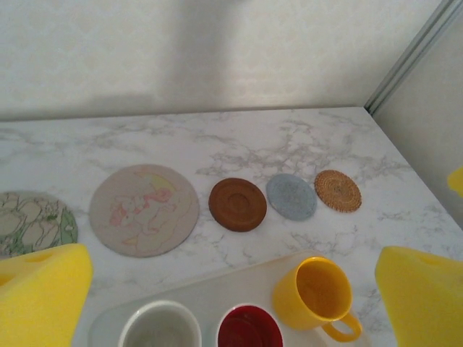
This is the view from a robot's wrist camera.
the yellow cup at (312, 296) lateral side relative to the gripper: right
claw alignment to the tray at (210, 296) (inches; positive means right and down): [-1.4, 11.5]
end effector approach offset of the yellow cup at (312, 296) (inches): 8.8
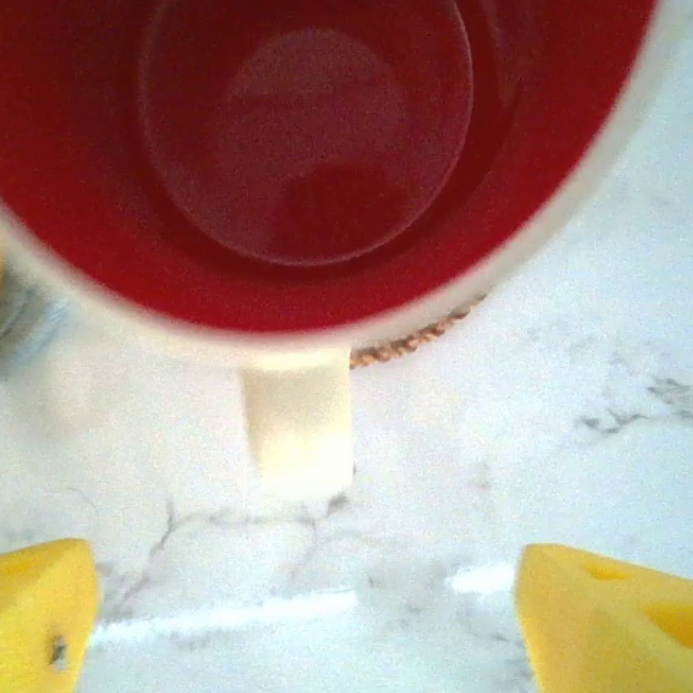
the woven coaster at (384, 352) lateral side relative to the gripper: right
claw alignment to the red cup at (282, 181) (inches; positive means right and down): [-0.3, -2.0]
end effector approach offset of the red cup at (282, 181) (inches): 2.9
